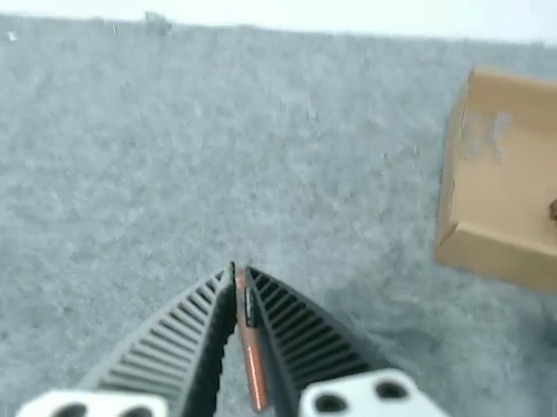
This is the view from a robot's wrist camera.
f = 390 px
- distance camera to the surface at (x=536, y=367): 21.5cm.
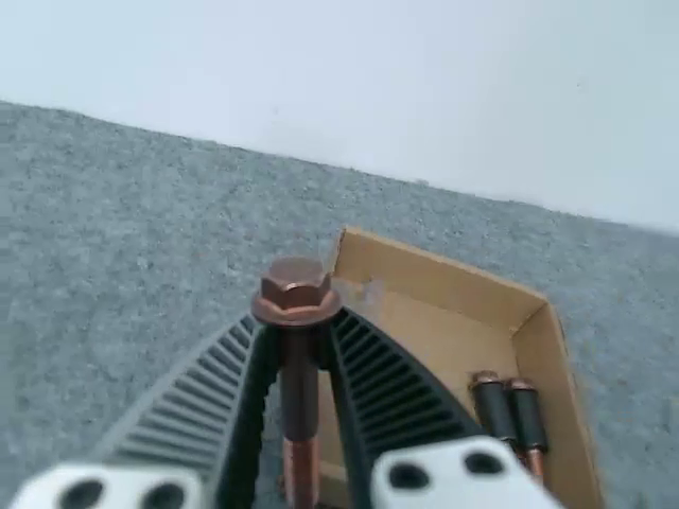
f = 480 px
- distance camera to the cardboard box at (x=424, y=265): 30.2cm.
